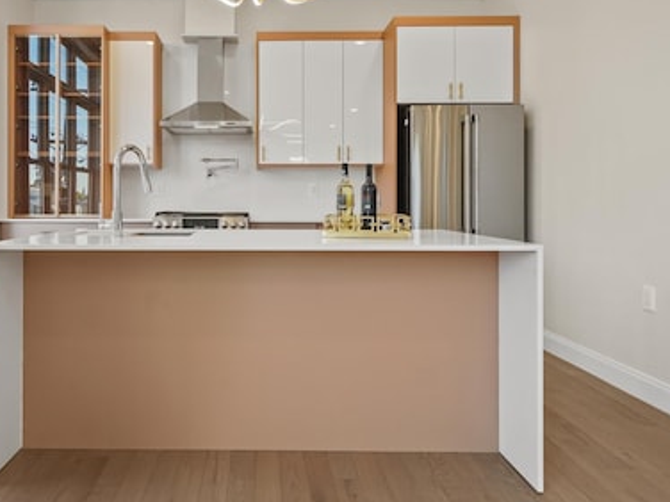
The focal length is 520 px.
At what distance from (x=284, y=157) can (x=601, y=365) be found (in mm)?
2578

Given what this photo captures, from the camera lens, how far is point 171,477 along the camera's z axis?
1.96 meters

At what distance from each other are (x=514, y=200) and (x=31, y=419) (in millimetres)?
3278

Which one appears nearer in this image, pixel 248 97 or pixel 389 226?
pixel 389 226

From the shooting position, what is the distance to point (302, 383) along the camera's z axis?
2239mm

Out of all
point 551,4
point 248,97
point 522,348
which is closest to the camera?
point 522,348

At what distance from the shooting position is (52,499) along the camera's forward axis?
176 centimetres

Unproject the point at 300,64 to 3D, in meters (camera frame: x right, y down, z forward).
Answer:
(-0.30, -1.55, 4.21)

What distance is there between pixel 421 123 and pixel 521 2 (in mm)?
1226

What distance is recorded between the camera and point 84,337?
2.09 m

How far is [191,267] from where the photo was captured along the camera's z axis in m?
2.13

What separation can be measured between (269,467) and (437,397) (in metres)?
0.74

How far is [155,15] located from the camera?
14.0 feet

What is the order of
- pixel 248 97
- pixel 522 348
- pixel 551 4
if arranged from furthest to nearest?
1. pixel 248 97
2. pixel 551 4
3. pixel 522 348

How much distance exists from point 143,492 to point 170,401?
1.29ft

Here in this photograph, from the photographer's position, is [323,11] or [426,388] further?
[323,11]

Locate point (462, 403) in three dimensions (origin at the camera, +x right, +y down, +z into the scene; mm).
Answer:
(503, 615, 2328)

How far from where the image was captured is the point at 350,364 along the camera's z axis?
7.38ft

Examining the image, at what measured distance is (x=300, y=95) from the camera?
4235 millimetres

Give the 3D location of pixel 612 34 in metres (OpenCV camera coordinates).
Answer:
(1.51, -1.22, 3.05)

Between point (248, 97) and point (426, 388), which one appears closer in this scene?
point (426, 388)

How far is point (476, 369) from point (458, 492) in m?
0.50

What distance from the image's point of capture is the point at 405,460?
7.32 ft
